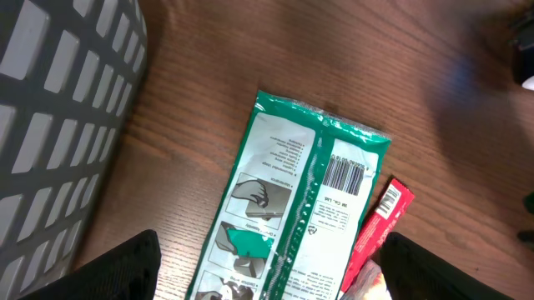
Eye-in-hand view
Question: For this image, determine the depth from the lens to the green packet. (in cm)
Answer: 24.8

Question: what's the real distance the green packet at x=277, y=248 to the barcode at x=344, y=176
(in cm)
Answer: 9.2

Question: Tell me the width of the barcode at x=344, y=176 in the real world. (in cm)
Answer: 3.5

